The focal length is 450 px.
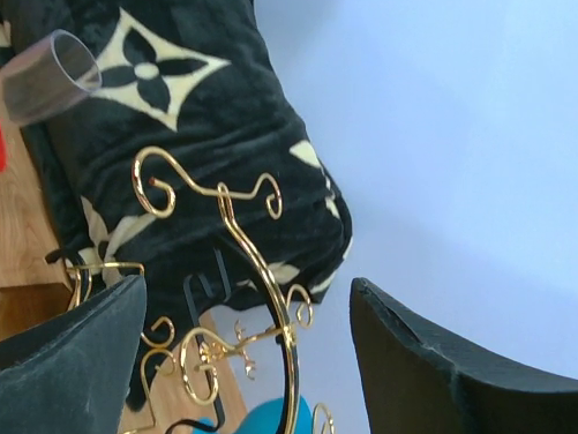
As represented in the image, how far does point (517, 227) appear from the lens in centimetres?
67.6

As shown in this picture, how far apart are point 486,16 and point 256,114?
1.269 ft

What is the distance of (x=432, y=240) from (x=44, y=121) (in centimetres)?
57.7

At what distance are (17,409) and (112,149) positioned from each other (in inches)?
18.36

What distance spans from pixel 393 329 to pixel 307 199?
1.585 feet

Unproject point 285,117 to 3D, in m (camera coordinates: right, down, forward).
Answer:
(-0.005, -0.128, 0.582)

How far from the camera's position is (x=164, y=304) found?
522mm

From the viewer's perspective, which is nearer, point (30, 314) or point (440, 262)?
point (30, 314)

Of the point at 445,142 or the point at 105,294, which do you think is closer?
the point at 105,294

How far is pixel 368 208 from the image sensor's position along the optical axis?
736 millimetres

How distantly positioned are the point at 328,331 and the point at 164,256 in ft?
1.21

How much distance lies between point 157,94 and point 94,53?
3.33 inches

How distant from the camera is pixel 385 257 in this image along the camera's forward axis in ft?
2.41

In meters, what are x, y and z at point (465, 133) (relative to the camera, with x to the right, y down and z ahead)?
(0.264, -0.125, 0.688)

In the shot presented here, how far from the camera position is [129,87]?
1.623ft

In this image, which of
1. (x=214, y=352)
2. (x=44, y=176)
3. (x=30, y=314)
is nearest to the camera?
(x=214, y=352)

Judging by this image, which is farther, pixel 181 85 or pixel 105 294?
pixel 181 85

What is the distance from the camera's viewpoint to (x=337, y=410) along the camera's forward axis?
2.543ft

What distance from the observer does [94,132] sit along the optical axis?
1.632ft

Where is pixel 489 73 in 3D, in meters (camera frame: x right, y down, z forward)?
(0.293, -0.210, 0.673)

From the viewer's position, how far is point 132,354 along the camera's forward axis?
0.424 feet

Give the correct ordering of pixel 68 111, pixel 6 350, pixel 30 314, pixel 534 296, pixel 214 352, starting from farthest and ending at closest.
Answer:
pixel 534 296 → pixel 68 111 → pixel 30 314 → pixel 214 352 → pixel 6 350

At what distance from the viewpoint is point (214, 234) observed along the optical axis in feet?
1.67
